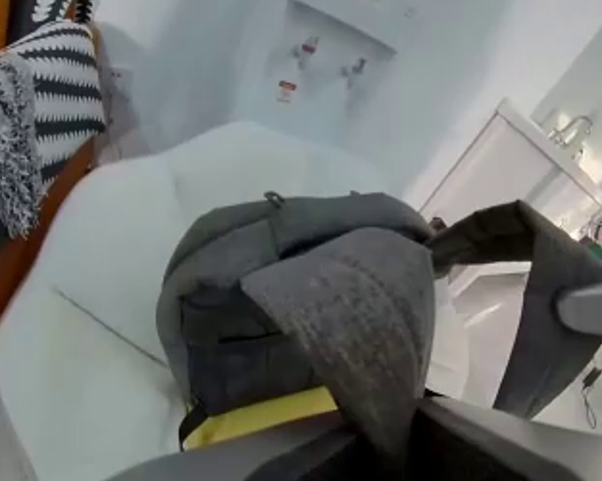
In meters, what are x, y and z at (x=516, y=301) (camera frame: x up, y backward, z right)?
(-0.351, -1.340, 1.226)

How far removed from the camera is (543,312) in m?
0.135

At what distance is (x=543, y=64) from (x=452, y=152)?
0.573 metres

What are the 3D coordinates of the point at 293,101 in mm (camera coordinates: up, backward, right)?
(291, -593, -26)

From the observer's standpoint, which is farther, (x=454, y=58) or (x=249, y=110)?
(x=454, y=58)

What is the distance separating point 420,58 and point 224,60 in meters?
0.600

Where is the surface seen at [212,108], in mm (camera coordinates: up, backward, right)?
(382, -843, -271)

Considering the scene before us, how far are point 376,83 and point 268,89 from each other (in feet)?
0.739

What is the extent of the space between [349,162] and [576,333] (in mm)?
543

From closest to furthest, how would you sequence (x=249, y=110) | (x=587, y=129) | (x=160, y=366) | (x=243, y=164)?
(x=160, y=366) < (x=243, y=164) < (x=249, y=110) < (x=587, y=129)

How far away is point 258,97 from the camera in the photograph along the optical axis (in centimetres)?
56.8

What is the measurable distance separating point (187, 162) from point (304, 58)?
0.286 metres

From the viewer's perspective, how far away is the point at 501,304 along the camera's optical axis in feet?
4.170

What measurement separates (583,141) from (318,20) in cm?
163.2

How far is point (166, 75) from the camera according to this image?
2.436ft

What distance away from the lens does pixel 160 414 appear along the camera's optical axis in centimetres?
34.5

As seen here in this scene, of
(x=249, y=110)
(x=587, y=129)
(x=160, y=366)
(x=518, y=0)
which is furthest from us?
(x=587, y=129)

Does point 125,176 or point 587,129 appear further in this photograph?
point 587,129

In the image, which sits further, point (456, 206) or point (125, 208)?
point (456, 206)

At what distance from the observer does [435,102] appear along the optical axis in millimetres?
947

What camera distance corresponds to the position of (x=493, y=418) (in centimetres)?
6.8

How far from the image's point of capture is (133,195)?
44.2 centimetres

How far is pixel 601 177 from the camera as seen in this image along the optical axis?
184.6cm
